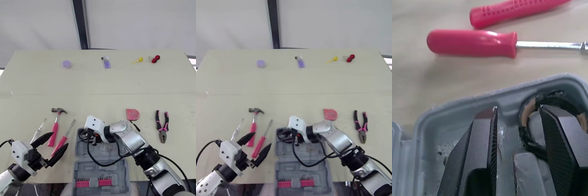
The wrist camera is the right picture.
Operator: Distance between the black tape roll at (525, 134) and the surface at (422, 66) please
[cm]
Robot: 14.1
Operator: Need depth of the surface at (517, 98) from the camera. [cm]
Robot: 13.2
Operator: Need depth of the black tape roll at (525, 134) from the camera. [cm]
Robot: 12.0
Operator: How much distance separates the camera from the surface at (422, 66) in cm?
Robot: 20.6
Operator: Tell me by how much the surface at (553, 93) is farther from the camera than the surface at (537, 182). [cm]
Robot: 2.2
